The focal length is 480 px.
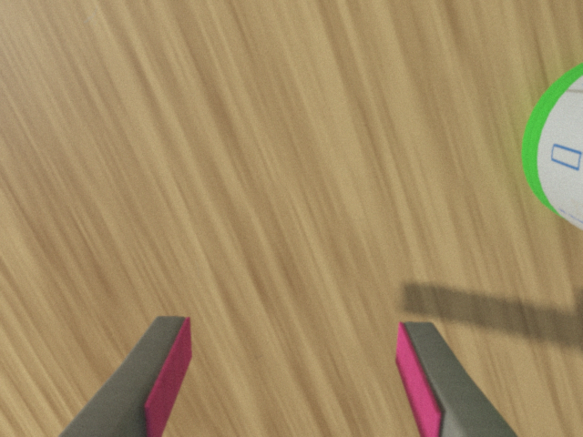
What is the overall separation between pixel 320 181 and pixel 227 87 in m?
0.054

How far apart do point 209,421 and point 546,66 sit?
0.218 metres

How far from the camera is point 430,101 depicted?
189mm

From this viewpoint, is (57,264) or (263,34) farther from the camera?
(57,264)

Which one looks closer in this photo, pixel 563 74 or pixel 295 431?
pixel 563 74

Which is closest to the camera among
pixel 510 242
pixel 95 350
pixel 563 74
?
pixel 563 74

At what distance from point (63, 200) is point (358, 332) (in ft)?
0.474

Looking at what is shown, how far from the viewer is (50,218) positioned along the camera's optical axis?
0.698 feet

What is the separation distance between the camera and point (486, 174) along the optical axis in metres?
0.196

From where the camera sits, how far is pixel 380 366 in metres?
0.225

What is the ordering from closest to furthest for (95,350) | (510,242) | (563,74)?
(563,74), (510,242), (95,350)

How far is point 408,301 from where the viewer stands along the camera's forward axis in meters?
0.215

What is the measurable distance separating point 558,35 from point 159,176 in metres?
0.166

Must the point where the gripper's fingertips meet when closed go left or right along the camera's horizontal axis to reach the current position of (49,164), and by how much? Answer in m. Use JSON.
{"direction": "left", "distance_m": 0.104}

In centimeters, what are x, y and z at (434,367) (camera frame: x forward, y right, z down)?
(12.4, 3.7, 3.9)

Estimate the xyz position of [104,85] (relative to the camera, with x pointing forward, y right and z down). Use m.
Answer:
(0.194, -0.076, -0.054)

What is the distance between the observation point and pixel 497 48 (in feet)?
0.597

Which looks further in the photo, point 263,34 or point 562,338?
point 562,338

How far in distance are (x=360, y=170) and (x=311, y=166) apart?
0.066 ft

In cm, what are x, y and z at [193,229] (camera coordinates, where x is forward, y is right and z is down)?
(21.1, -4.3, 0.5)

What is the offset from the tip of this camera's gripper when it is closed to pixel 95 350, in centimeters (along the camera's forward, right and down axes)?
(8.2, -9.6, 2.6)

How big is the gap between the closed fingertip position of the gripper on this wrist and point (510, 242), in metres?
0.111

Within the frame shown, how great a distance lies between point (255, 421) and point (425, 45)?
189mm

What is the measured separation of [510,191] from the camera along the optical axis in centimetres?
19.8

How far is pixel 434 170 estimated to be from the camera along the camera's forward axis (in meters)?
0.197

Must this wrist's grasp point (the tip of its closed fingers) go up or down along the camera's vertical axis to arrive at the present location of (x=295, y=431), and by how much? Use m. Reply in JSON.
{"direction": "down", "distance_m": 0.068}

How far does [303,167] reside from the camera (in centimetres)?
20.0
